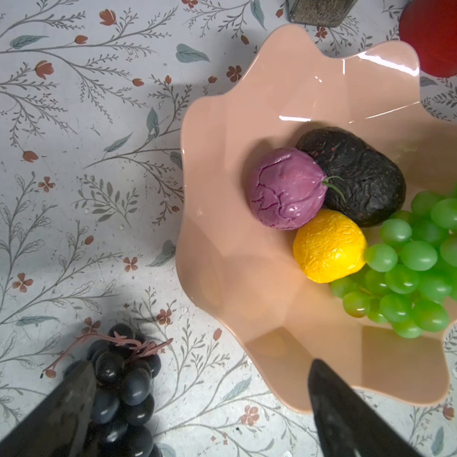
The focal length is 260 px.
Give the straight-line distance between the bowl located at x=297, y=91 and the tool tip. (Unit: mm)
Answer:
Something like 209 mm.
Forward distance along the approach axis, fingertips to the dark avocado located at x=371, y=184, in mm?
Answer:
Roughly 116 mm ahead of the tips.
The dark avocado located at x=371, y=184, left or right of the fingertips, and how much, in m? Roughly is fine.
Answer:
Just about 0.13 m right.
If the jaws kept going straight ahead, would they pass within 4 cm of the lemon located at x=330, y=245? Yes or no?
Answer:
no
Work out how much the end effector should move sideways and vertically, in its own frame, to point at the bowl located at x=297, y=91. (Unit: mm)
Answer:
Shift 82 mm right and 88 mm up.
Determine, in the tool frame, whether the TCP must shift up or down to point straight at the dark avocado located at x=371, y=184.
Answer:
The gripper should go up.
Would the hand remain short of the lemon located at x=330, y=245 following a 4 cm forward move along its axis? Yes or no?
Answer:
yes
